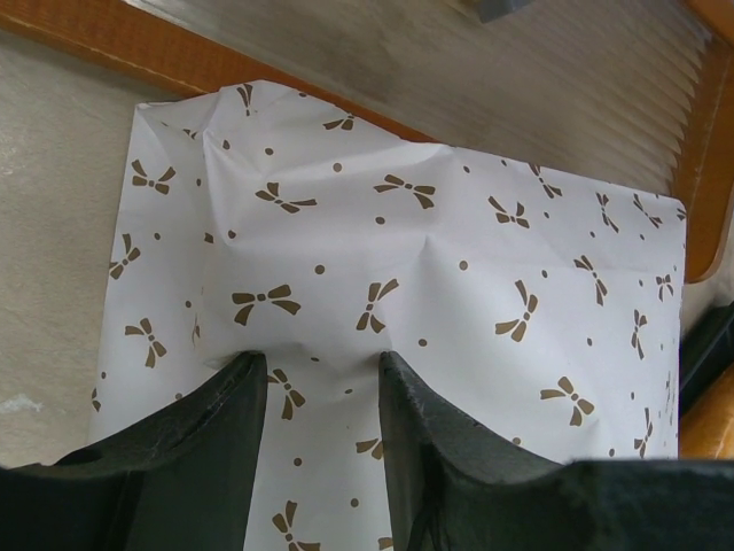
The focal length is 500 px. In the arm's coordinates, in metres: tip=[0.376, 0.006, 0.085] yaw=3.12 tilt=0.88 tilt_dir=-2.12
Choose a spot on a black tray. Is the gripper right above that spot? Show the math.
Black tray: pixel (711, 355)
Spot straight below the gripper: (321, 360)
Offset right in the image ~ 0.425 m
Offset up in the image ~ -0.071 m
Image right, in the arm's axes = (cos(yaw), sin(yaw)) = (cos(3.12), sin(3.12)) = (-1.000, 0.022)
Image up, in the arm's axes = (-sin(yaw), cos(yaw)) = (-0.022, -1.000)
Move = offset right * image right + offset up * image up = 0.425 * (-1.000, 0.022) + (-0.071) * (-0.022, -1.000) = (-0.423, 0.080) m
Goal = tip + move = (0.376, 0.006) + (-0.423, 0.080) = (-0.047, 0.086) m
Length of the move = sqrt((-0.423)**2 + 0.080**2) = 0.430 m
Lined up (within 0.02 m)? 0.430 >= 0.02, so no
